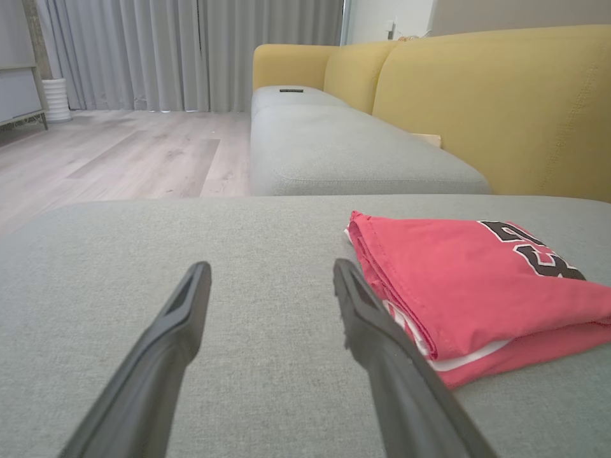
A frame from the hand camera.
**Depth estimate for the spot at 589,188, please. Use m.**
Approx. 0.742 m

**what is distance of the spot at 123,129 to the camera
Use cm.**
Approx. 253.7 cm

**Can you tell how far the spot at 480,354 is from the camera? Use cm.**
Approx. 22.9 cm

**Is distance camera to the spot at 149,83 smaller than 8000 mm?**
Yes

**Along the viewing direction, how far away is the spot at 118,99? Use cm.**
Approx. 335.9 cm

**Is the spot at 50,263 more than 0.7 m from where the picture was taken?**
No

